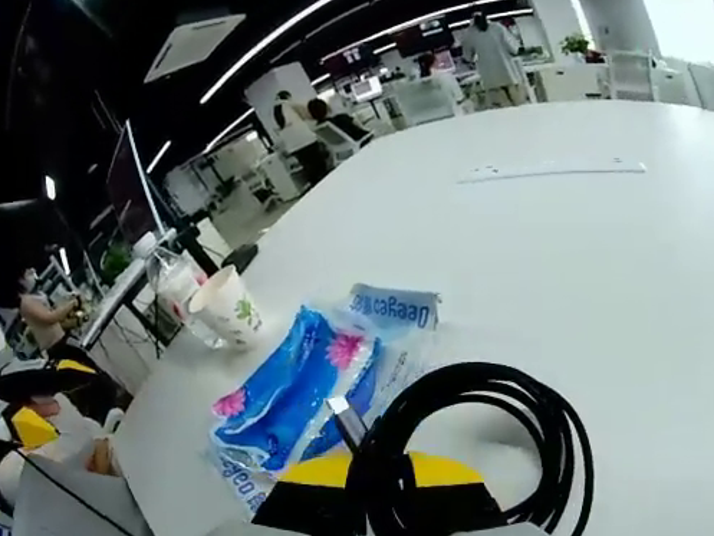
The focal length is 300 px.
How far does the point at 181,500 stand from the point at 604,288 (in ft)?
1.356

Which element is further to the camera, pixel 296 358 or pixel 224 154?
pixel 224 154

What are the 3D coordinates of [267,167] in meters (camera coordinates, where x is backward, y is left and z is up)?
(-3.853, 1.203, 1.386)

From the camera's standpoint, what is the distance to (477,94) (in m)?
2.417

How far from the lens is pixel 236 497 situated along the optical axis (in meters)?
0.152

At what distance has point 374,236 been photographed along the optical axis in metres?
0.408

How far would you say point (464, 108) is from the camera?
92.87 inches

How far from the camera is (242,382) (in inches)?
11.33

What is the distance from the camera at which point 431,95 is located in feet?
7.623

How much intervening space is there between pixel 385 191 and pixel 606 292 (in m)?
0.419

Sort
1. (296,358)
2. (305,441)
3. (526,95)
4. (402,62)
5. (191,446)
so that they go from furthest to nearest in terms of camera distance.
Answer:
(402,62)
(526,95)
(191,446)
(296,358)
(305,441)

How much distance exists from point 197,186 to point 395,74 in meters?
3.465

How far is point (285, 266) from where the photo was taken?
469 mm

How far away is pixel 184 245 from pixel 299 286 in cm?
40.2

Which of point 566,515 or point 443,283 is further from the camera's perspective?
point 443,283

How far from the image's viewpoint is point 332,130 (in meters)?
2.599

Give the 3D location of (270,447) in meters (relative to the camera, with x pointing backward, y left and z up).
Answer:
(-0.179, 0.063, -0.123)

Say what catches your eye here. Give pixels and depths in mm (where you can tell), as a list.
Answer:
- packs [293,388]: 208 mm
- coiled black cable [529,417]
